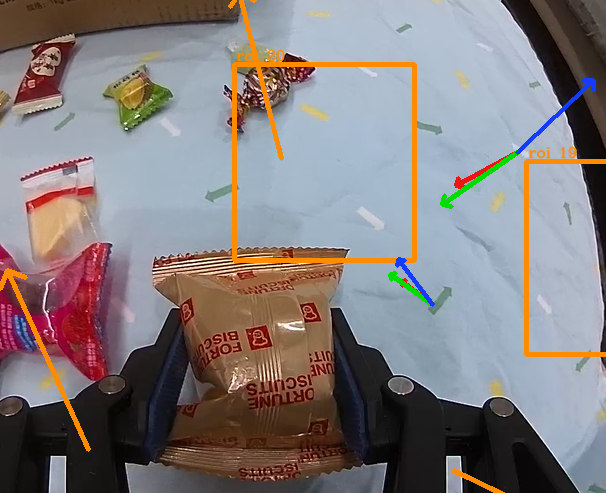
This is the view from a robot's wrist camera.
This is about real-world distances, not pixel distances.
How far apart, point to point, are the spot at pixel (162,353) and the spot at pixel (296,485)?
They're about 8.7 centimeters apart.

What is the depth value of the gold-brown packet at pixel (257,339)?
Estimated at 9.1 centimeters.

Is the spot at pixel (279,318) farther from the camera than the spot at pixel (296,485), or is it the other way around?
The spot at pixel (296,485) is more distant.

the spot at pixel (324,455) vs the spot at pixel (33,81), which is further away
The spot at pixel (33,81).

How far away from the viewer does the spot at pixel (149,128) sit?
Roughly 16.7 centimeters from the viewpoint.

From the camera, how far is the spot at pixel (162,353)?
That's 8.5 centimeters.

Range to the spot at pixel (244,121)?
Approximately 17.0 centimeters.

